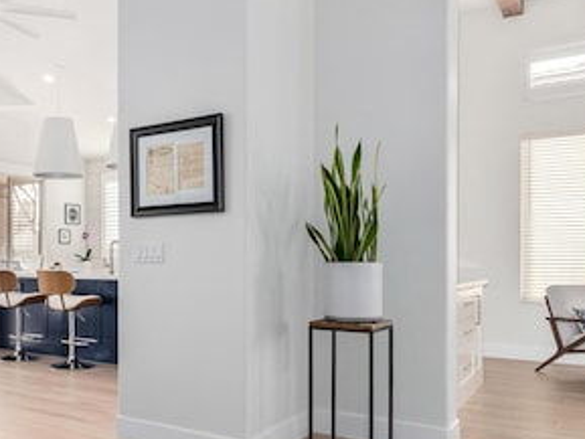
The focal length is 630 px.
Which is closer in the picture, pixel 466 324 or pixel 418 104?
pixel 418 104

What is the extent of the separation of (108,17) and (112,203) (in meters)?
4.59

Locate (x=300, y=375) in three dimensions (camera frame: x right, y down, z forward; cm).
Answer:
(3, 87, 353)

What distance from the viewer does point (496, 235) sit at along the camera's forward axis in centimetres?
668

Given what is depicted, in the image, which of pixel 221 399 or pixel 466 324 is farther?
pixel 466 324

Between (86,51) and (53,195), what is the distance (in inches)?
139

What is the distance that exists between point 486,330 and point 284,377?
386 centimetres

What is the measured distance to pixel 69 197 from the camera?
32.9ft

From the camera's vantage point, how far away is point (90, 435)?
3.30m

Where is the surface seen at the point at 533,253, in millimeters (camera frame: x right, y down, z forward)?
(2210, 344, 6584)

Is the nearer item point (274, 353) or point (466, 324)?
point (274, 353)

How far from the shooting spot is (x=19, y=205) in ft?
30.3

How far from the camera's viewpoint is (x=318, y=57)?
3760 mm

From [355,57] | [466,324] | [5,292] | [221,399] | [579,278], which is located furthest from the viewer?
[579,278]

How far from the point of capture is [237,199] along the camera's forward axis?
3024 mm

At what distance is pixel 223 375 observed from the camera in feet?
9.87

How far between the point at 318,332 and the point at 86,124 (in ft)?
21.4

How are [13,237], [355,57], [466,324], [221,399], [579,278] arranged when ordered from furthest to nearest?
[13,237], [579,278], [466,324], [355,57], [221,399]

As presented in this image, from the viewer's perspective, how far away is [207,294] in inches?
120

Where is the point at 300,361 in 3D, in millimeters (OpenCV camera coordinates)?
(26, 788, 3530)

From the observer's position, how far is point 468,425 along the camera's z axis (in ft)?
13.0

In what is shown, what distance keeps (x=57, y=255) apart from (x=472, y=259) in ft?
20.6

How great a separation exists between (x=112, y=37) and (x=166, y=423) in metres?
4.85
